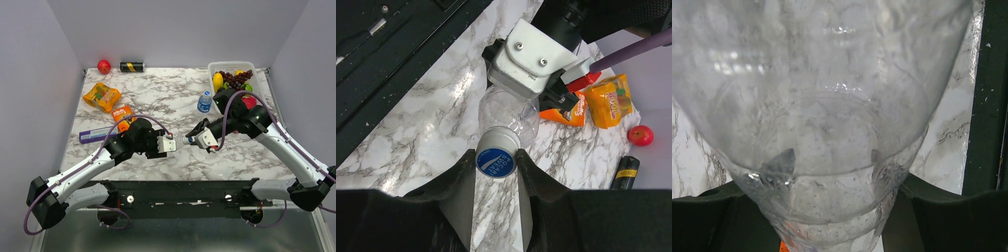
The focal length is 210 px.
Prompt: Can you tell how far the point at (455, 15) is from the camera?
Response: It's roughly 42.4 cm from the lens.

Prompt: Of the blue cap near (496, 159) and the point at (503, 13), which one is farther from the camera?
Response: The farther one is the point at (503, 13).

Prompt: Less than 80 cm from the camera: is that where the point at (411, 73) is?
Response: Yes.

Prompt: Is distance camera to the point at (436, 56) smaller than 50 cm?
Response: Yes.

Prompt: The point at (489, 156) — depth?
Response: About 13.2 cm.

